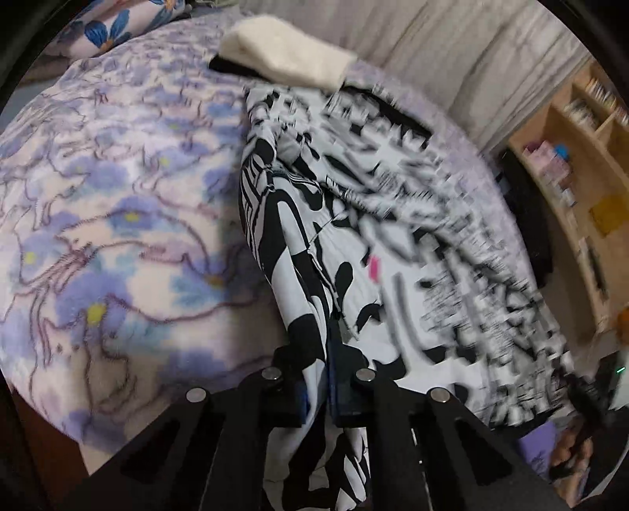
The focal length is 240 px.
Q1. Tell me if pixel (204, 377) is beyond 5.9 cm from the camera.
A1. Yes

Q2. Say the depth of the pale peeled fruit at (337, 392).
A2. No pale peeled fruit in view, so I can't say.

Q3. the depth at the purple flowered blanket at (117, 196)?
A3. The purple flowered blanket at (117, 196) sits about 14.9 cm away.

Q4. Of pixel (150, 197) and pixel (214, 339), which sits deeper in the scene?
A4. Pixel (150, 197) is further away.

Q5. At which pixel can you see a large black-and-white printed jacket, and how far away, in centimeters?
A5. (354, 235), 24.9 cm

